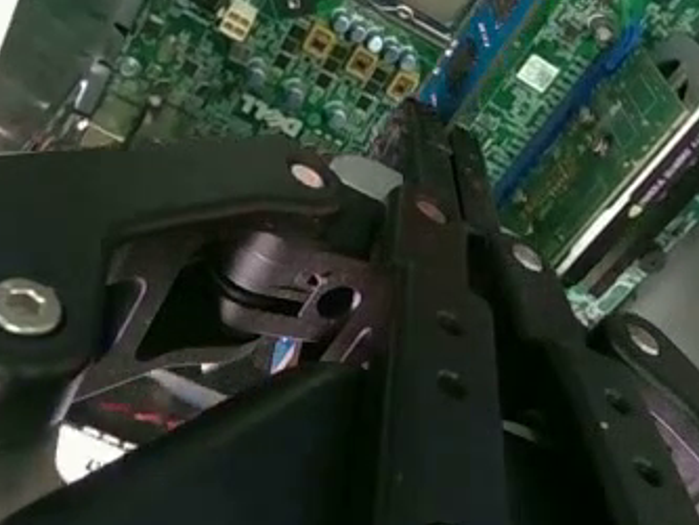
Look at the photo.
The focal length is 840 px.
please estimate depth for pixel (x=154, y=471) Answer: 2.8 in.
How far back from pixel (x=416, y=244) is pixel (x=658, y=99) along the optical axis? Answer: 5.9 in.
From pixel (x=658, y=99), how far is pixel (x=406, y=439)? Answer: 8.7 in.
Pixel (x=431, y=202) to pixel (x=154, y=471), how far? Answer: 2.8 in.
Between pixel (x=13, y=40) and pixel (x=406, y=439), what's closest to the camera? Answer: Pixel (x=406, y=439).
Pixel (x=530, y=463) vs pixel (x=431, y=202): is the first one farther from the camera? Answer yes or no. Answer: No.
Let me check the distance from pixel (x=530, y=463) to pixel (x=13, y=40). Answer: 5.7 in.
